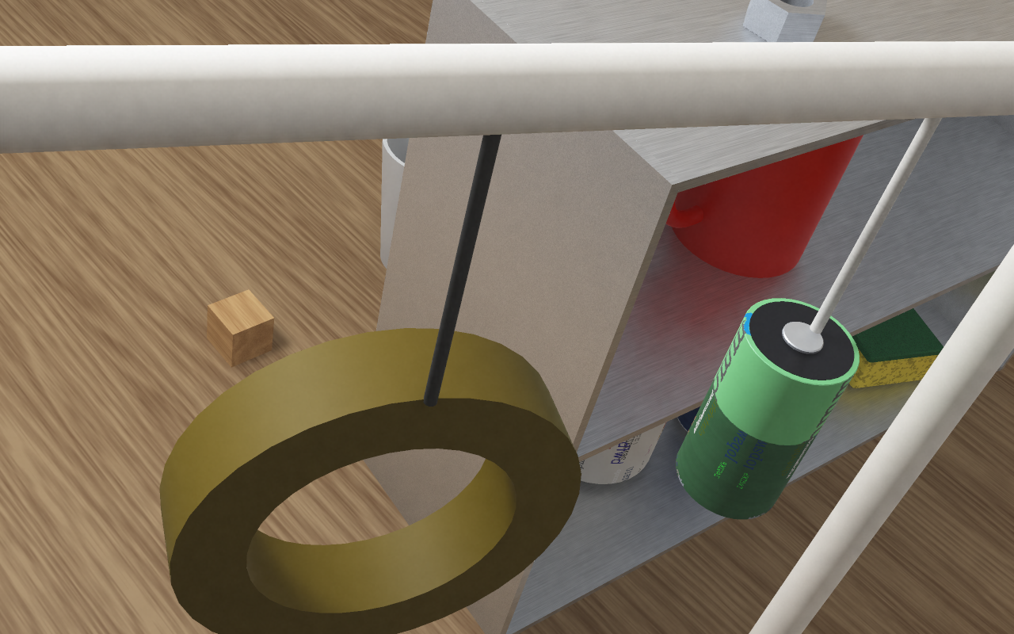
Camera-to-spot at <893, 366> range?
0.828 m

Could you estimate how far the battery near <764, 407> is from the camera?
0.298 m

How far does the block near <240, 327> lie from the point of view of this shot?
0.718 m

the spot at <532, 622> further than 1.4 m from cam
Nope

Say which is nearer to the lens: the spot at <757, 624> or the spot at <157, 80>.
The spot at <157, 80>

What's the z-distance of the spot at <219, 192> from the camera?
0.857 m

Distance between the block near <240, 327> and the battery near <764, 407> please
0.485 m

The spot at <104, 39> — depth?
0.973 m

